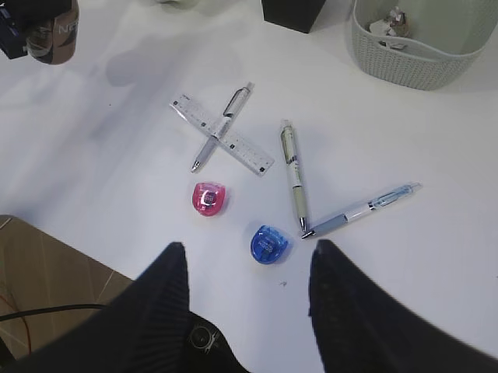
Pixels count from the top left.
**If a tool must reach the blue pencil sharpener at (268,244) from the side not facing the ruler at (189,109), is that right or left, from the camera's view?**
right

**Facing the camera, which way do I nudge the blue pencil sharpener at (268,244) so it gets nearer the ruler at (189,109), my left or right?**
right

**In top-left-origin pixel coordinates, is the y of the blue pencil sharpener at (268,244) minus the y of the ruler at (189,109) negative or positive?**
positive

